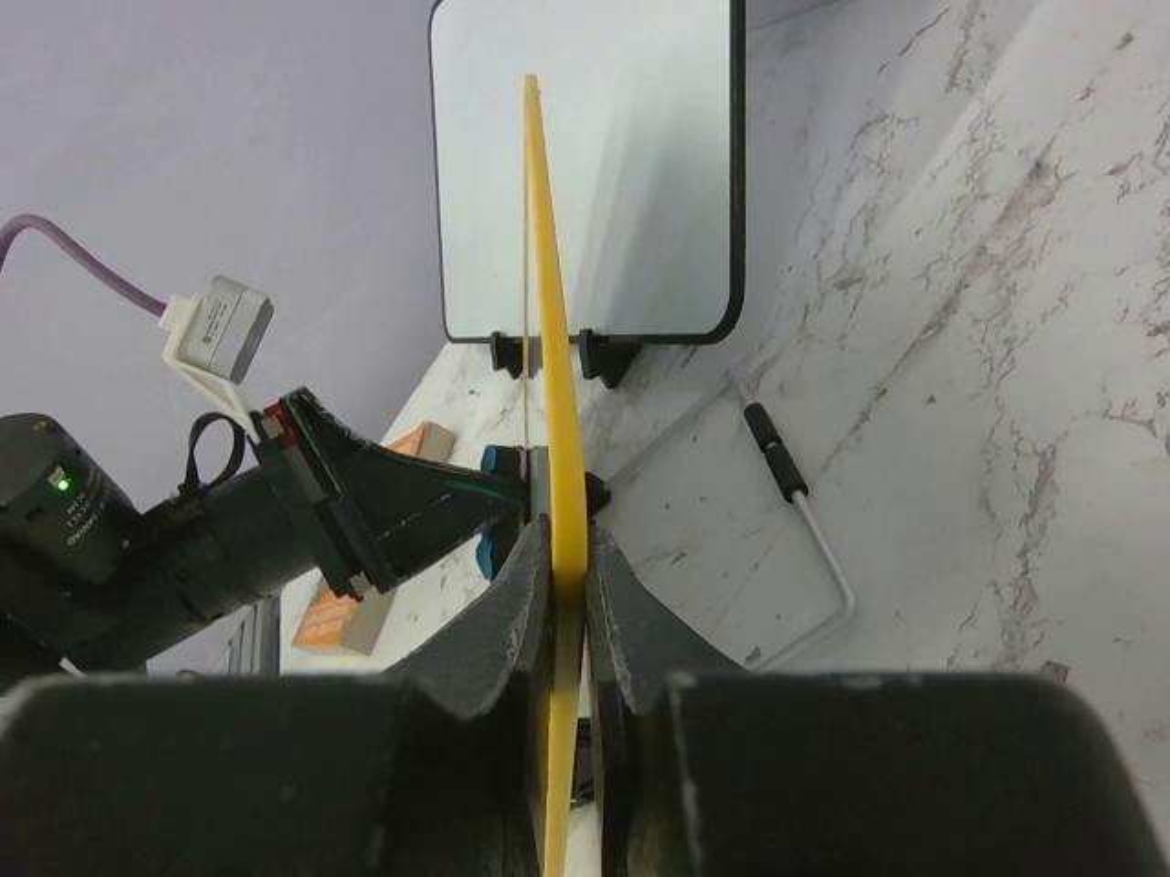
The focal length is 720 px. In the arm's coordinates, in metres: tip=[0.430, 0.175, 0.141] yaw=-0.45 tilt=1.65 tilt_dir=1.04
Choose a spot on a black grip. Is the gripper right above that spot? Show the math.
Black grip: pixel (790, 483)
Going straight down, the gripper lands at: (889, 735)
Gap right in the picture ≈ -0.004 m
Gap up in the picture ≈ 0.103 m
Picture right, in the arm's axes = (cos(yaw), sin(yaw)) = (cos(-0.45), sin(-0.45)) = (0.900, -0.435)
Picture up, in the arm's axes = (-sin(yaw), cos(yaw)) = (0.435, 0.900)
Move = gap right × picture right + gap up × picture up = -0.004 × (0.900, -0.435) + 0.103 × (0.435, 0.900) = (0.041, 0.094) m
Target = tip + move = (0.430, 0.175) + (0.041, 0.094) = (0.471, 0.269) m
Distance to move = √(0.041² + 0.094²) = 0.103 m
Lined up (within 0.02 m)? 0.103 ≥ 0.02, so no
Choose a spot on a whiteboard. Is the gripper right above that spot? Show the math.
Whiteboard: pixel (640, 81)
Going straight down, the gripper lands at: (889, 735)
Gap right in the picture ≈ 0.025 m, ignoring height (the point only appears left of the landing spot because of the viewpoint)
Gap up in the picture ≈ 0.307 m
Picture right, in the arm's axes = (cos(yaw), sin(yaw)) = (cos(-0.45), sin(-0.45)) = (0.900, -0.435)
Picture up, in the arm's axes = (-sin(yaw), cos(yaw)) = (0.435, 0.900)
Move = gap right × picture right + gap up × picture up = 0.025 × (0.900, -0.435) + 0.307 × (0.435, 0.900) = (0.156, 0.265) m
Target = tip + move = (0.430, 0.175) + (0.156, 0.265) = (0.586, 0.440) m
Distance to move = √(0.156² + 0.265²) = 0.308 m
Lined up (within 0.02 m)? 0.308 ≥ 0.02, so no
